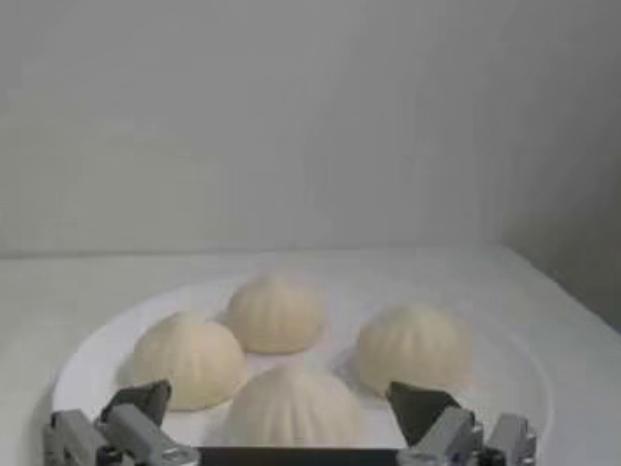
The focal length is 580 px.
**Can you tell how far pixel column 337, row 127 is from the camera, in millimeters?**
Looks like 658 mm.

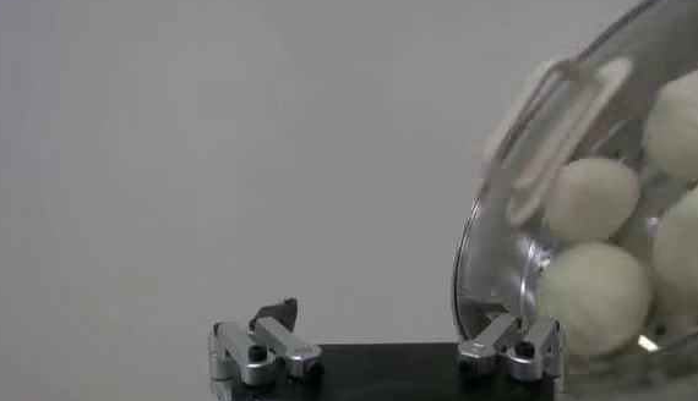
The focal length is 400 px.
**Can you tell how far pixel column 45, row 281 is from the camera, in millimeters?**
Looks like 586 mm.

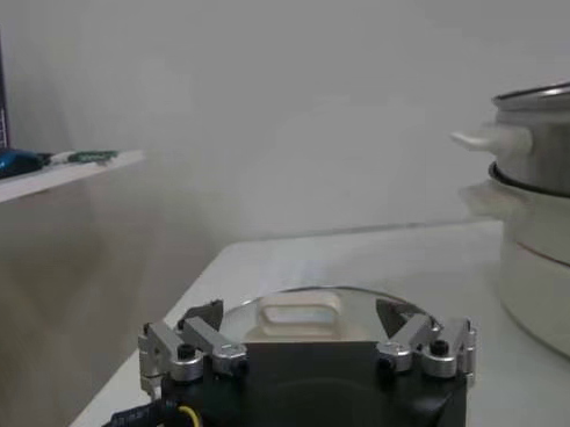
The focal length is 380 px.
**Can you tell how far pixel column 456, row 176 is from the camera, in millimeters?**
Looks like 657 mm.

